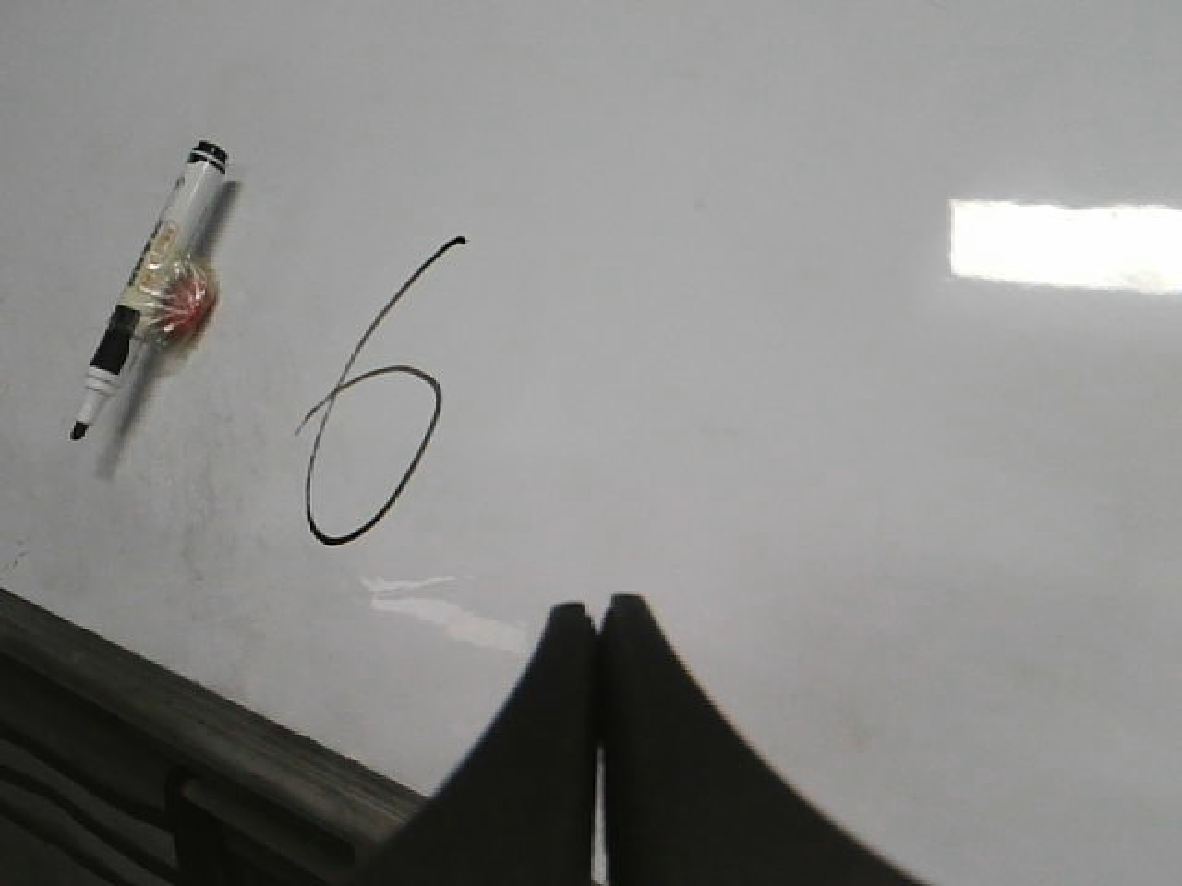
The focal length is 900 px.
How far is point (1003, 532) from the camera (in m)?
0.228
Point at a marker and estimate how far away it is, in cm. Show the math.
Pixel: (187, 207)
Edge pixels: (75, 438), (217, 146)
Apparent size = sqrt((217 - 75)^2 + (438 - 146)^2) = 325 px
Physical size: about 14.0 cm
Distance from the camera = focal length * physical size / apparent size = 900 * 14.0 / 325 = 38.8 cm
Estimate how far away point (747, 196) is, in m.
0.292
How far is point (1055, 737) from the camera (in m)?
0.210
